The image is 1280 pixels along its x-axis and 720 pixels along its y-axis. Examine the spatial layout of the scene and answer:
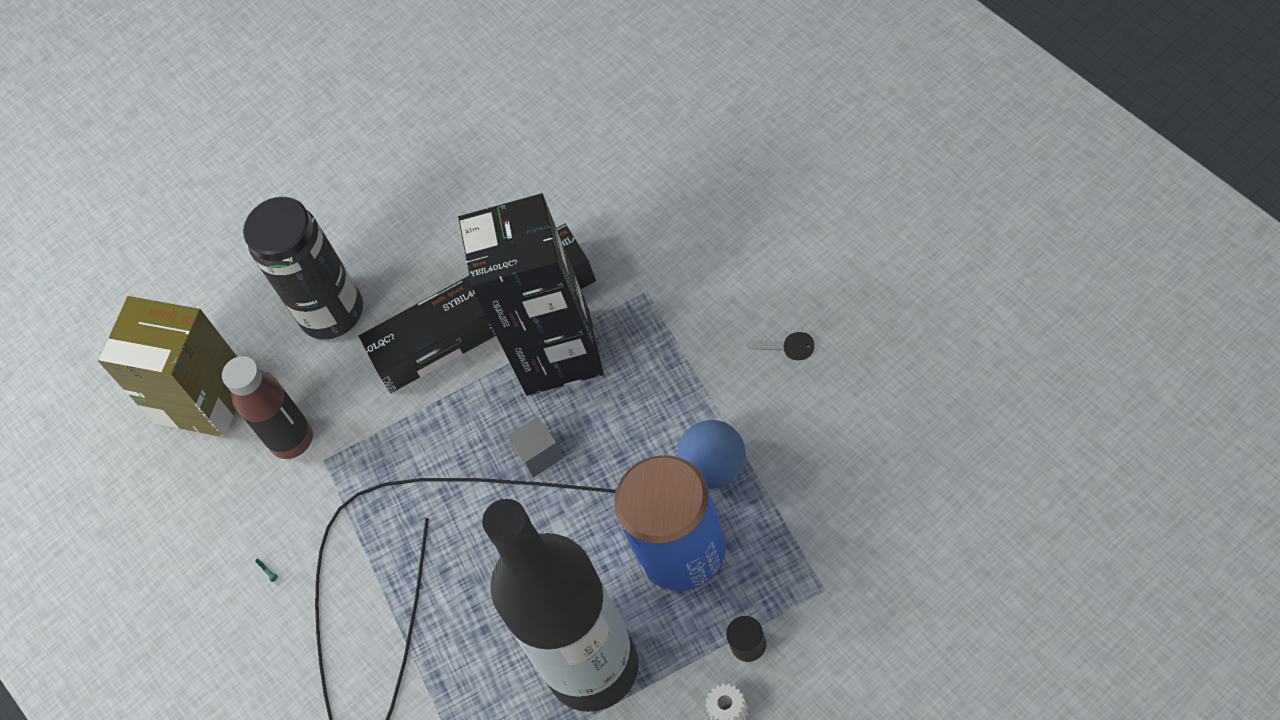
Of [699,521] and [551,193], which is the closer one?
[699,521]

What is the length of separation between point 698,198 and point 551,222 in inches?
9.24

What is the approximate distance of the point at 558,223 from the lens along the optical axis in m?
1.689

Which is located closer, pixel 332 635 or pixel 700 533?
pixel 700 533

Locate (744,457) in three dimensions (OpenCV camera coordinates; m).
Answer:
(0.086, 0.080, 1.512)

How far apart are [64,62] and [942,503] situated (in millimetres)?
1014

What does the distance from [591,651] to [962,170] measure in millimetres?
575

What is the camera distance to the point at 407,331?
5.305 ft

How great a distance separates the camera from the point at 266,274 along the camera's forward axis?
157.8cm

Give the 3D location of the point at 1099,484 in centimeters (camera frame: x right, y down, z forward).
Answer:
(36.9, 10.0, 148.1)

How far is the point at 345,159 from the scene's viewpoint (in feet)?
5.795

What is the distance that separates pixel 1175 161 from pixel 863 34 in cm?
31.4

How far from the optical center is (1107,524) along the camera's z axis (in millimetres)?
1464

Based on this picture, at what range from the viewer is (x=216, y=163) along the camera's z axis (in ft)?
5.877

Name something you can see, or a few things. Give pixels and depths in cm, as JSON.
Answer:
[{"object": "bottle", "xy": [267, 408], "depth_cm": 154.5}]

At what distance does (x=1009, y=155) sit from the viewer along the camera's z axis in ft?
5.382

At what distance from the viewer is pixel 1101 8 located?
2.818 meters

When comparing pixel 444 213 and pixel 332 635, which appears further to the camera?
pixel 444 213
